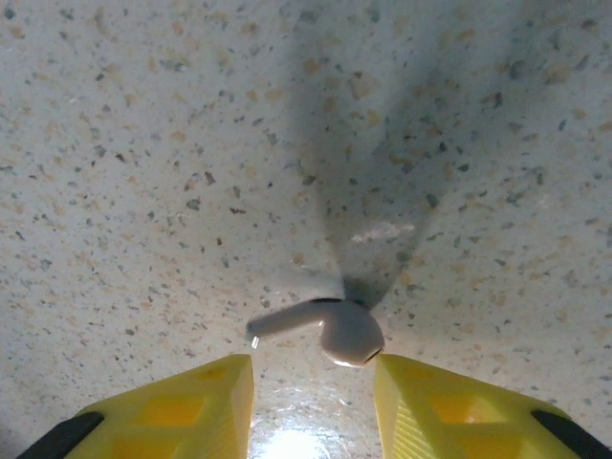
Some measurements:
What's the fingertip-to-target distance if the target is the pale earbud? 1.3 cm
